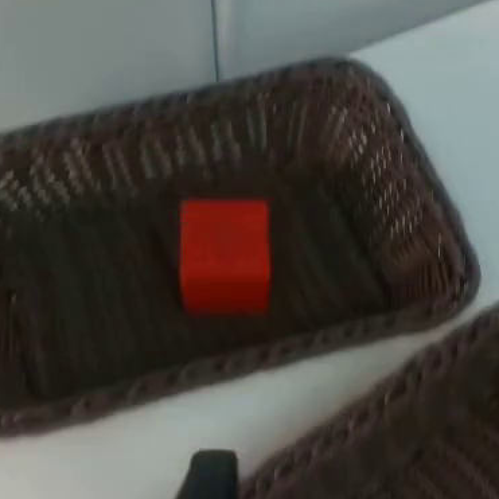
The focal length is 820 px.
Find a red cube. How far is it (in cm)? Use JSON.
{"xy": [225, 254], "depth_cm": 45.2}
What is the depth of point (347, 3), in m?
0.618
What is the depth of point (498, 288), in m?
0.514
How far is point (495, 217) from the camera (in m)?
0.540
